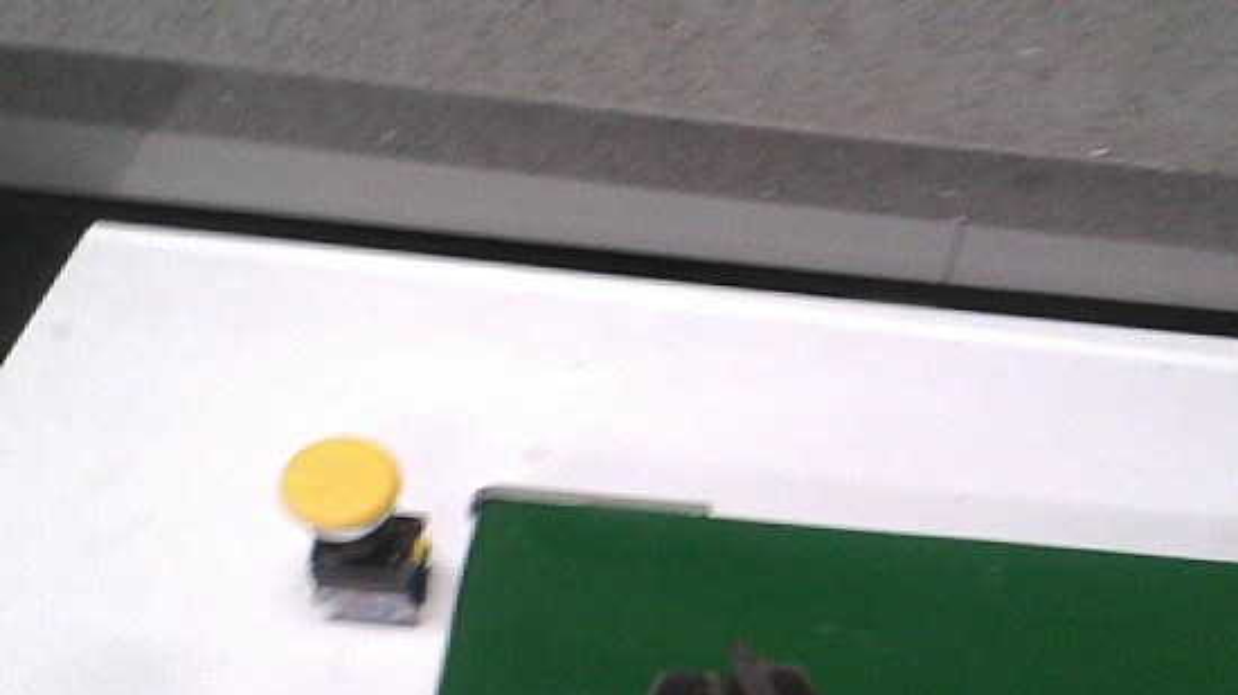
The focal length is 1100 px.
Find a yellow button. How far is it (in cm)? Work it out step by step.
Location: (343, 482)
Edge pixels: (284, 483), (399, 483)
Span in pixels = 399 - 284 = 115 px
True span: about 3.6 cm
Distance = focal length * true span / span in pixels = 1100 * 3.6 / 115 = 34.4 cm
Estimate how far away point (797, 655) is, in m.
0.34
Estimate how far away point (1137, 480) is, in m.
0.48
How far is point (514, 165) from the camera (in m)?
0.49
